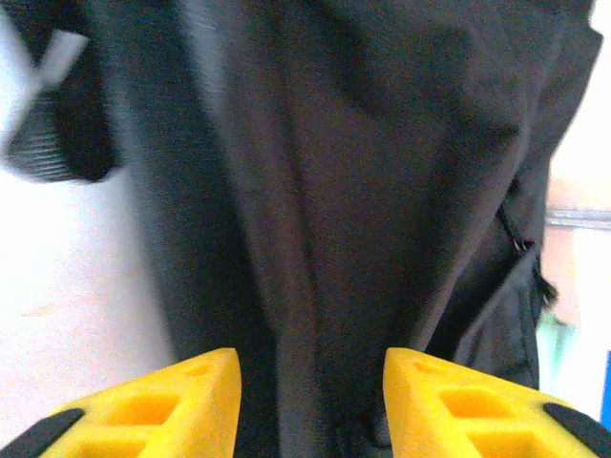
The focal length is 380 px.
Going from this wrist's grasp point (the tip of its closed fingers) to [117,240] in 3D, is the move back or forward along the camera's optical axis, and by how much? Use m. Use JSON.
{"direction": "forward", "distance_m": 0.043}

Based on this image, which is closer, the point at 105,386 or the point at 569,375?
the point at 105,386

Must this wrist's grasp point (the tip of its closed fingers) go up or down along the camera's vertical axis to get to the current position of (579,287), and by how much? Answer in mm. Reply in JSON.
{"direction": "down", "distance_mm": 81}

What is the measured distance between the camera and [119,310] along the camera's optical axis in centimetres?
13.9

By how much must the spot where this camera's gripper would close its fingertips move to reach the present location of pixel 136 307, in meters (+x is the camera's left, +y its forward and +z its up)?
(0.067, 0.050, 0.004)

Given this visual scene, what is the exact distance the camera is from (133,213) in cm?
14.0

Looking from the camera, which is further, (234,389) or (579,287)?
(579,287)

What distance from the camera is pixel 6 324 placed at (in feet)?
0.372

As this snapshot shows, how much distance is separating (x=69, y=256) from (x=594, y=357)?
32.46 inches

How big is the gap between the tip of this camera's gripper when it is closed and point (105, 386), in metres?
0.090

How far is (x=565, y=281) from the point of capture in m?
0.720

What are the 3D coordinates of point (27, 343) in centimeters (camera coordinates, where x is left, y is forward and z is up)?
(8.9, 11.8, -3.7)

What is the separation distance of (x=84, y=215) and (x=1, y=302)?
0.114 feet

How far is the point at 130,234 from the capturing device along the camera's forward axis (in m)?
0.139

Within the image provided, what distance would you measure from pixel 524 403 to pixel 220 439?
2.28 inches

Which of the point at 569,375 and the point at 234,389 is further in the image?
the point at 569,375

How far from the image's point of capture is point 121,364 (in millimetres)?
141

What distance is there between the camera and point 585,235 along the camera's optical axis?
28.60 inches

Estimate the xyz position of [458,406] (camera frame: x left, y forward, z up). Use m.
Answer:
(-0.030, 0.072, -0.035)

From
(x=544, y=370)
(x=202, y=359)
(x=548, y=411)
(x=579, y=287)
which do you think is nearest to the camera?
(x=548, y=411)

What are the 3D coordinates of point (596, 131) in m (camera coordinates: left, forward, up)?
(-0.400, 0.513, 0.132)

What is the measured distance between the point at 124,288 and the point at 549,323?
1.868 ft

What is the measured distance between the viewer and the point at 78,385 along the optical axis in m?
0.130

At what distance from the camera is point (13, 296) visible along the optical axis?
11.4cm

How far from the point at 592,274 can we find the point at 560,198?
152mm

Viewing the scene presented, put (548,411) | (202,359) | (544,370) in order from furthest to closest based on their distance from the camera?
(544,370), (202,359), (548,411)
